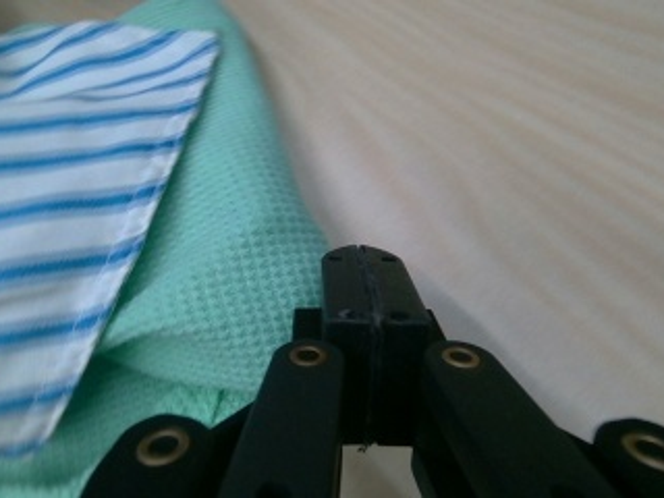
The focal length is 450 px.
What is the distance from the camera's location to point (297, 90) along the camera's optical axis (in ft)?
0.524

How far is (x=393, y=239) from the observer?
0.132m

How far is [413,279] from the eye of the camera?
0.126 metres

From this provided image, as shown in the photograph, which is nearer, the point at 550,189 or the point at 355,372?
the point at 355,372

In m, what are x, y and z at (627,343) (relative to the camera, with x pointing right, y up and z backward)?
(0.073, -0.023, -0.114)

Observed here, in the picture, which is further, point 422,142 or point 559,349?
point 422,142

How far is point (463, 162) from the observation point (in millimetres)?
141

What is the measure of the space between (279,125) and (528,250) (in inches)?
3.46

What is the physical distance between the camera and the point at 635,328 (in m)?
0.115

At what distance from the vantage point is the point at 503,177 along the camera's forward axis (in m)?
0.137

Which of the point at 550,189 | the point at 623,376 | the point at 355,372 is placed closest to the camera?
the point at 355,372

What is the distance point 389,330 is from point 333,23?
0.462 feet

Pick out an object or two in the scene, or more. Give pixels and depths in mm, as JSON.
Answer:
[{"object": "green cloth", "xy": [229, 272], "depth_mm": 88}]

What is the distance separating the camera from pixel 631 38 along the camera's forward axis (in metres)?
0.155

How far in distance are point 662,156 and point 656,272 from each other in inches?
1.50

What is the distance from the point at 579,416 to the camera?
0.108 meters

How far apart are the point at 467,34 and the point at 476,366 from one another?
13.7cm

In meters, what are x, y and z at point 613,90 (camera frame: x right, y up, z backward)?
(0.090, 0.051, -0.147)
